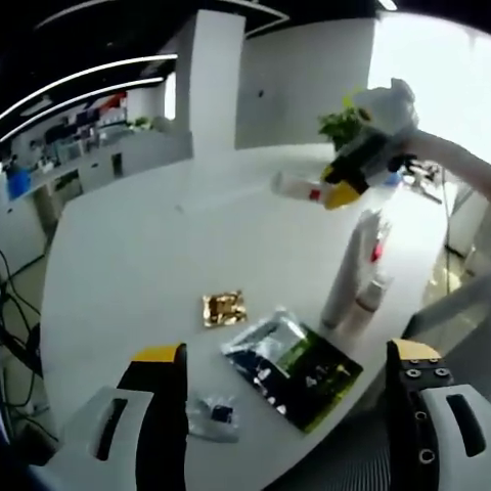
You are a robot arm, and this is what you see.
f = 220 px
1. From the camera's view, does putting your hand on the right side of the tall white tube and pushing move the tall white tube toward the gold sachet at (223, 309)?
Yes.
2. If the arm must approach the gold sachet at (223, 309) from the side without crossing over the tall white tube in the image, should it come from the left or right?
Left.
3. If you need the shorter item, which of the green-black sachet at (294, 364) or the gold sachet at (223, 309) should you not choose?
The green-black sachet.
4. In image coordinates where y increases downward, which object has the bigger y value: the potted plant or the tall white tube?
The tall white tube.
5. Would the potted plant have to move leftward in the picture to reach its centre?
Yes.
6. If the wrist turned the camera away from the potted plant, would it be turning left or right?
Left.
